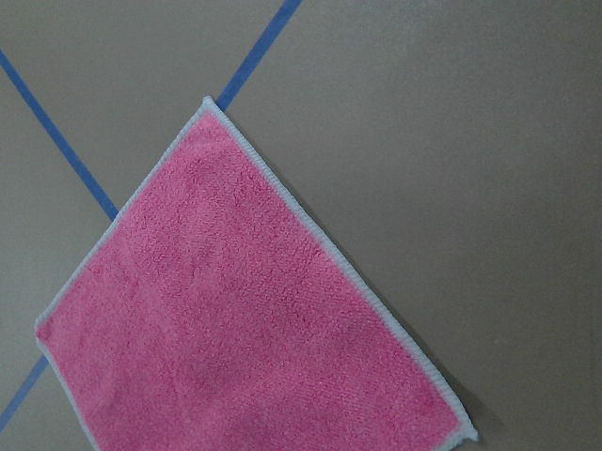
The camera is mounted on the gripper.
[request] How far away from the viewer does point (468,161) sit? No need to be exact. Tell me briefly.
[reply] Depth: 21 cm.
[request] From the camera's point of view, which is nearer: point (21,13) or point (483,199)? Tell me briefly.
[reply] I'd say point (483,199).
[request] How far is point (483,199) from point (21,13)? No need to be exact. Tell me briefly.
[reply] About 41 cm, straight-line.
[request] From the camera, how far is point (467,427)? No need to be exact. Tell me briefly.
[reply] Somewhere near 20 cm.
[request] Say how far point (552,83) is from point (467,427). No need to be exact. Tell me briefly.
[reply] It comes to 16 cm.
[request] What's the camera's distance to point (423,414)? No need to be exact. Tell me briefly.
[reply] 21 cm or so.
